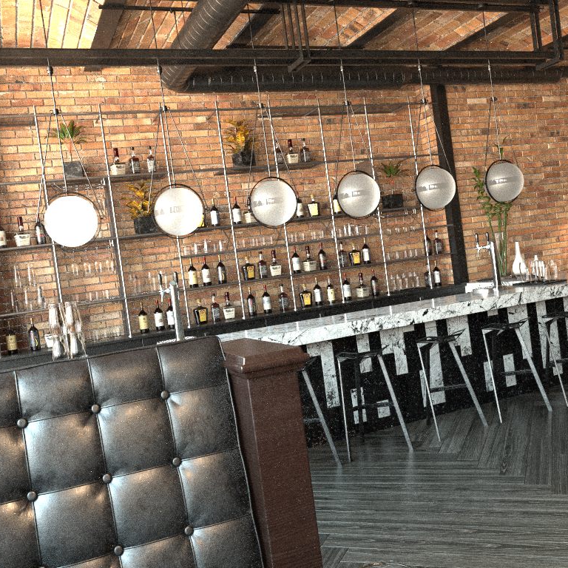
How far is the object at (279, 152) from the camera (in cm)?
690.2
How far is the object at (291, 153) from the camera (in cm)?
696.4
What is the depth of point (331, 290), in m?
7.062
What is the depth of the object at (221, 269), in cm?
663.7
